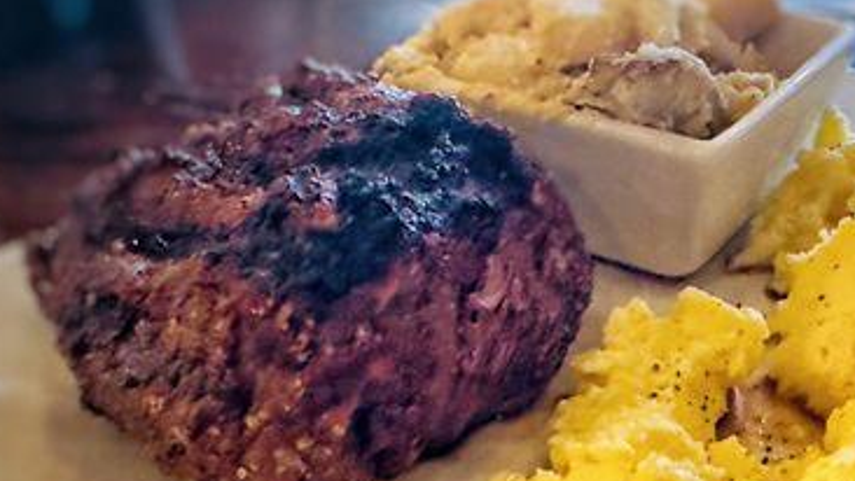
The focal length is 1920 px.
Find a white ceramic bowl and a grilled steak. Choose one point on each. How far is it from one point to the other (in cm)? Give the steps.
White ceramic bowl: pixel (680, 171), depth ≈ 36.3 cm
Grilled steak: pixel (314, 290), depth ≈ 34.4 cm
Gap across the image ≈ 7.0 cm
Depth gap = 36.3 - 34.4 = 1.9 cm
Straight-line distance = √(gap across the image² + depth gap²) = √(7.0² + 1.9²) = 7.3 cm
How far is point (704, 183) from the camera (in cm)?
36.5
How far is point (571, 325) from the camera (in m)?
0.382
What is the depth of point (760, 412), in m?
0.382
